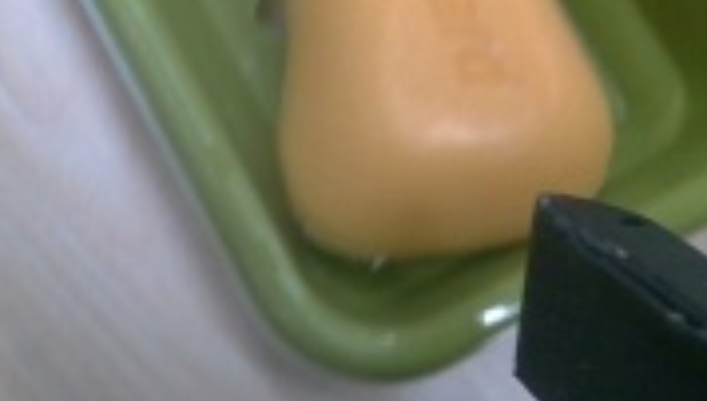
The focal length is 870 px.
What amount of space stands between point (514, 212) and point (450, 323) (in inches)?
0.75

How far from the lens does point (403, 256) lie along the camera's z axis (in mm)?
139

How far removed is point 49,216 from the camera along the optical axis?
158 millimetres

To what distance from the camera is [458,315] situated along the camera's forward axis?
0.435 feet

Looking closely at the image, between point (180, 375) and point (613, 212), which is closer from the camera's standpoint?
point (613, 212)

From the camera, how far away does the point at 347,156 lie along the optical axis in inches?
5.11

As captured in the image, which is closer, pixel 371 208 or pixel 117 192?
pixel 371 208

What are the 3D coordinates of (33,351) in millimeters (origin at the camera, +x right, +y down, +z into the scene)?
(-60, 29, 155)

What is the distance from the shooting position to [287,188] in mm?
138

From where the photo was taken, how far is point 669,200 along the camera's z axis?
0.460 feet

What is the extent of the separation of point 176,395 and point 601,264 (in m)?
0.094

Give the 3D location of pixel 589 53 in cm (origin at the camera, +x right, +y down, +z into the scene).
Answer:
(4.1, -2.6, 16.7)

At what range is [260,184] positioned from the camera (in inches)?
5.30

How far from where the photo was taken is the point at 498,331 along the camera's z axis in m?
0.134

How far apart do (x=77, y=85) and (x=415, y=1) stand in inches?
2.77

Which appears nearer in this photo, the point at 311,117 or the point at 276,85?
the point at 311,117

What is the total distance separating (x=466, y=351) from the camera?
133 millimetres

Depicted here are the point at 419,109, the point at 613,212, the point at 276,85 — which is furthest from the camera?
the point at 276,85

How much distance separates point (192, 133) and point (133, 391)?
0.054 m

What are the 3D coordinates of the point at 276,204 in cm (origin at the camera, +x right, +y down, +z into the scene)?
(-1.2, 0.1, 13.5)

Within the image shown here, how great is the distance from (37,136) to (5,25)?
2.4cm

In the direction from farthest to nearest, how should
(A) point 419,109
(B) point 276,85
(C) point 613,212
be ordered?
(B) point 276,85, (A) point 419,109, (C) point 613,212

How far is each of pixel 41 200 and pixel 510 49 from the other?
89mm
